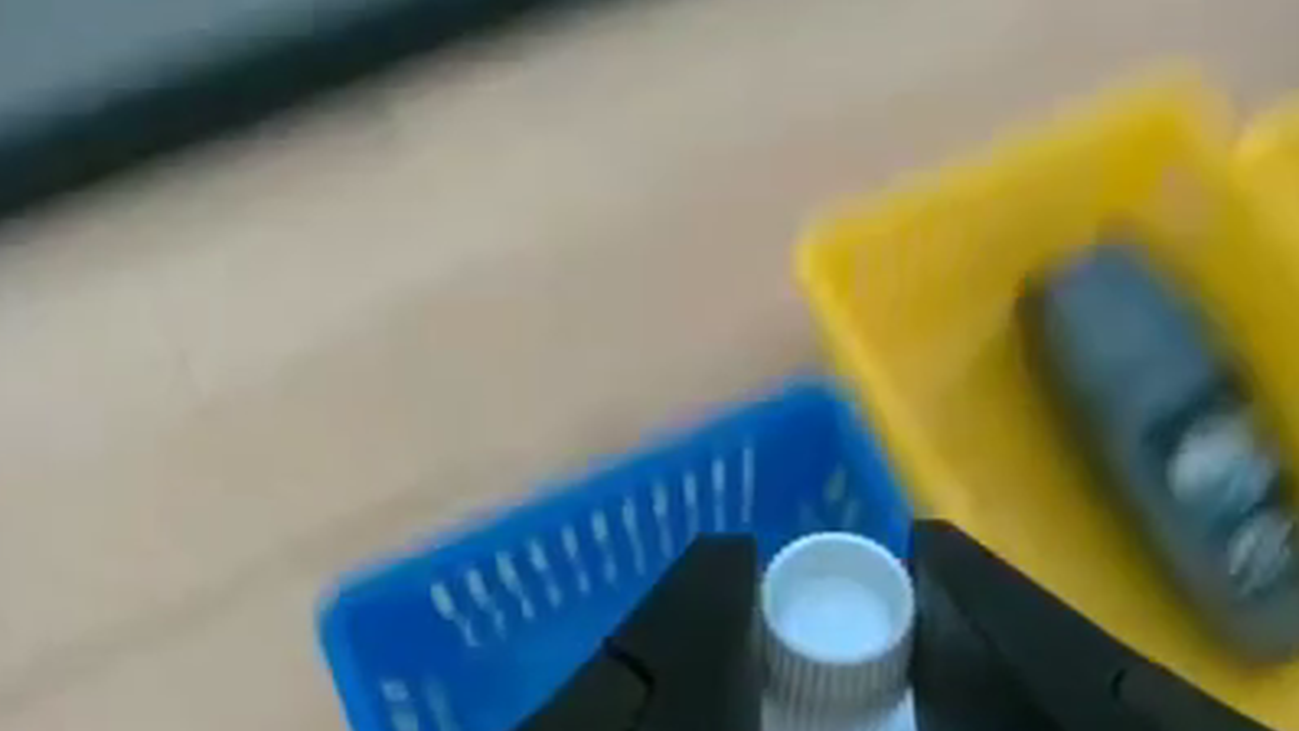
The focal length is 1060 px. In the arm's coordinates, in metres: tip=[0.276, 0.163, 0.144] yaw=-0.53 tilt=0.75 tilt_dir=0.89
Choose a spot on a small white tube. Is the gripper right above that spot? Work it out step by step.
Small white tube: at (837, 706)
Going straight down, the gripper lands at: (837, 559)
Error right in the picture: about -0.004 m
Error up in the picture: about -0.016 m
Picture right, in the arm's axes = (cos(yaw), sin(yaw)) = (cos(-0.53), sin(-0.53)) = (0.863, -0.506)
Picture up, in the arm's axes = (-sin(yaw), cos(yaw)) = (0.506, 0.863)
Move = error right * picture right + error up * picture up = -0.004 * (0.863, -0.506) + (-0.016) * (0.506, 0.863) = (-0.012, -0.012) m
Target = tip + move = (0.276, 0.163) + (-0.012, -0.012) = (0.264, 0.151) m
Distance to move = sqrt((-0.012)^2 + (-0.012)^2) = 0.017 m
Lined up (within 0.02 m)? 0.017 < 0.02, so yes
